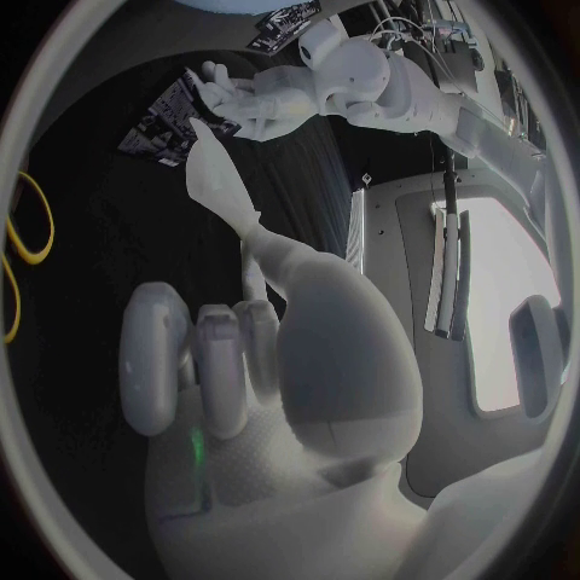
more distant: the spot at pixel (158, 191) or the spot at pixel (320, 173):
the spot at pixel (320, 173)
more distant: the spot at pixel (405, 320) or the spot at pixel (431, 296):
the spot at pixel (405, 320)
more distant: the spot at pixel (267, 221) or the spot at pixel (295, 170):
the spot at pixel (295, 170)
